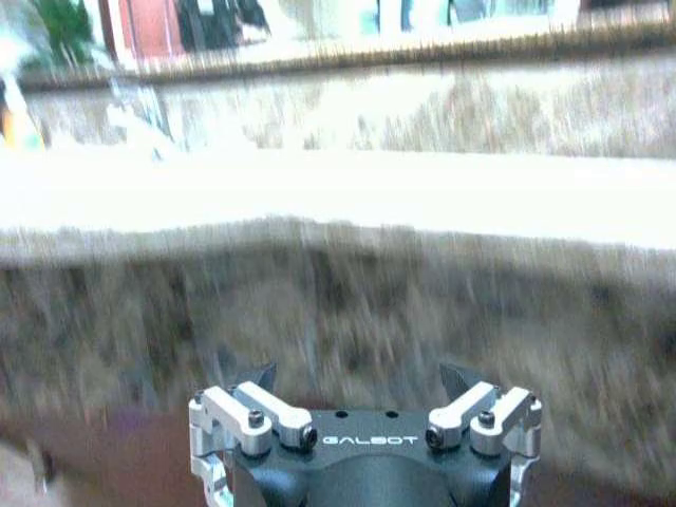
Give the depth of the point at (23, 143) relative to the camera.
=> 38.5 in
